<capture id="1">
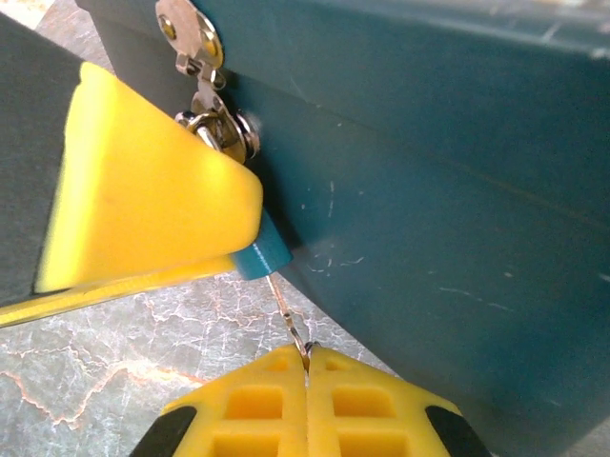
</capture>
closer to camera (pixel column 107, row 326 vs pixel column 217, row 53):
pixel column 217, row 53
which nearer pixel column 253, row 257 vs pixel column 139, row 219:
pixel column 139, row 219
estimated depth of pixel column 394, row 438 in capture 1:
59 mm
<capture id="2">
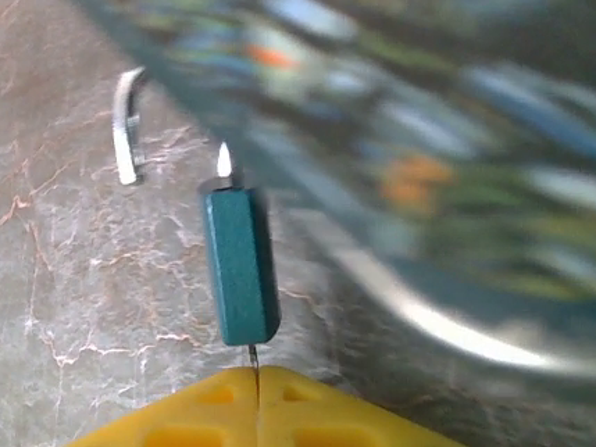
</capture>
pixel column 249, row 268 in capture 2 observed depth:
84 mm
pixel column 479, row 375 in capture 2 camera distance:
94 mm
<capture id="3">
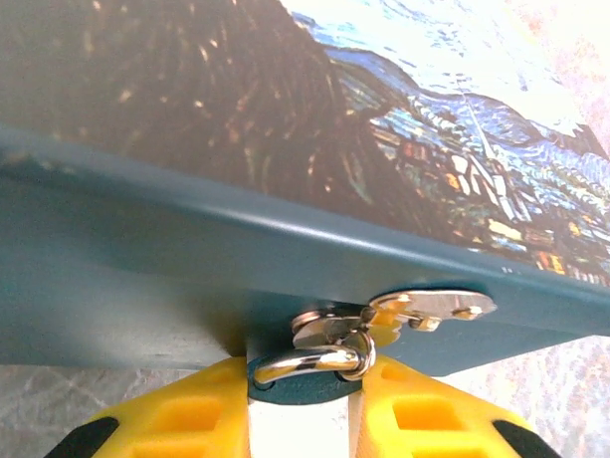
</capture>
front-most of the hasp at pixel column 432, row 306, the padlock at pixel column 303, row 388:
the hasp
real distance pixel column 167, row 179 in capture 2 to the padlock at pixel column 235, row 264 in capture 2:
78 mm
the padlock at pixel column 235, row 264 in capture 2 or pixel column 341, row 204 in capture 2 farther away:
pixel column 341, row 204 in capture 2
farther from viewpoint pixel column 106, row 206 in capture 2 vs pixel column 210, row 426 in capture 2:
pixel column 106, row 206 in capture 2
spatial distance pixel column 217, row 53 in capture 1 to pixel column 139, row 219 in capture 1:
32 mm
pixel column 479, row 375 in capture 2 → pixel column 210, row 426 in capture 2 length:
47 mm
